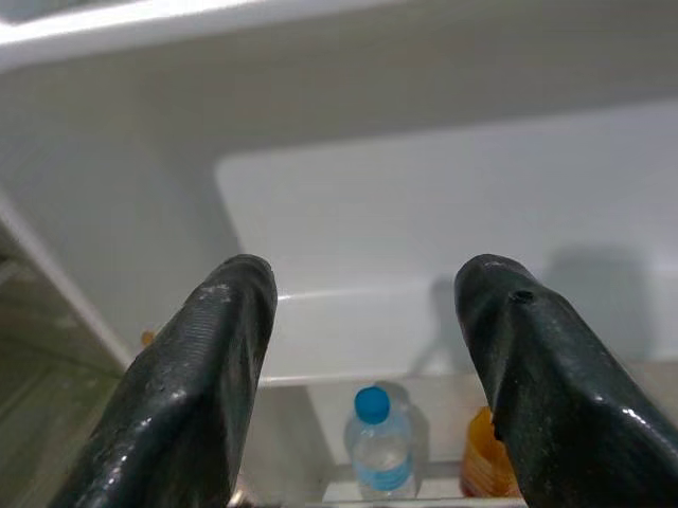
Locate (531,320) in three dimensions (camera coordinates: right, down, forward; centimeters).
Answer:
(3.1, 1.1, 7.0)

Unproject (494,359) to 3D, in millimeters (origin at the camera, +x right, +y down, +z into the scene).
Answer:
(30, 20, 82)

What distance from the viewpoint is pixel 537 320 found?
6.9cm

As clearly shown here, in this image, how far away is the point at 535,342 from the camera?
0.221 feet

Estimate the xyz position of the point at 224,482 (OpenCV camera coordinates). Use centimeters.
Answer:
(-1.8, 3.6, 6.8)

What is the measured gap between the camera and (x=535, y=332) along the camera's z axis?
0.223 ft

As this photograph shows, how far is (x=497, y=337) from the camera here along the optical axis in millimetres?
81

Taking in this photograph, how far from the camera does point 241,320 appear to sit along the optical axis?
72 mm

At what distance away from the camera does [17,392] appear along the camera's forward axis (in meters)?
0.463

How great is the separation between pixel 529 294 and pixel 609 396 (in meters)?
0.022

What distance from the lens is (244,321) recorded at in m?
0.073

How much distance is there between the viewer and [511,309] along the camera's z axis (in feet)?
0.250

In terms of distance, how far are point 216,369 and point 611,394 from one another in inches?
2.12

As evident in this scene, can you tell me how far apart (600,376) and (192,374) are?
0.185ft

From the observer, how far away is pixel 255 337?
81 mm
